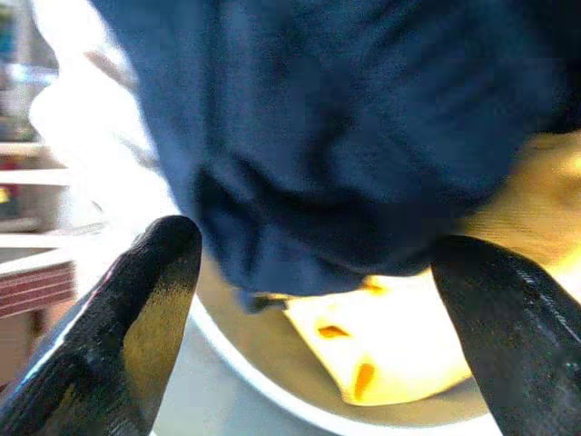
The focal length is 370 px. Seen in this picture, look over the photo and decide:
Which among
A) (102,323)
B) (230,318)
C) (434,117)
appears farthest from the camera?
(230,318)

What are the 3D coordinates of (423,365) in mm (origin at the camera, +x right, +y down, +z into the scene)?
(74, 83, 209)

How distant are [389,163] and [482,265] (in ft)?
0.10

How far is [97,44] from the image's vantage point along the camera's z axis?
0.19m

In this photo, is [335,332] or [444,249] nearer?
[444,249]

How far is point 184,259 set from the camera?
0.289 feet

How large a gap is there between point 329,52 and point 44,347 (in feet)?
0.25

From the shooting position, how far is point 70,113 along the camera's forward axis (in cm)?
21.2

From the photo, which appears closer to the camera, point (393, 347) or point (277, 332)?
point (393, 347)

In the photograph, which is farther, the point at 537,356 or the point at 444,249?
the point at 444,249

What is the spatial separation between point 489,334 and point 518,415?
15 mm

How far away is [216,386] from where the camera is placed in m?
0.31

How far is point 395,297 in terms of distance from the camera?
195mm

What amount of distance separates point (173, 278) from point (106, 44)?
0.17 meters

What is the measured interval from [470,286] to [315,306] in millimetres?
164

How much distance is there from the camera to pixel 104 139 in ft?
0.71

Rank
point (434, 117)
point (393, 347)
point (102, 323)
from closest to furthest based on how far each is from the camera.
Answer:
point (102, 323) → point (434, 117) → point (393, 347)

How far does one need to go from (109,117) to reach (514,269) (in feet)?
0.70

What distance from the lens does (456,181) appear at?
88 mm

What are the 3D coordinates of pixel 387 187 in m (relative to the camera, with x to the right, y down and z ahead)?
(0.023, -0.008, 0.091)

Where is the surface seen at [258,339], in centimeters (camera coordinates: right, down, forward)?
(-2.9, 9.5, 29.2)

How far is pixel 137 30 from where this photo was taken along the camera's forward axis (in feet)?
0.41

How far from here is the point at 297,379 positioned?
0.26 m
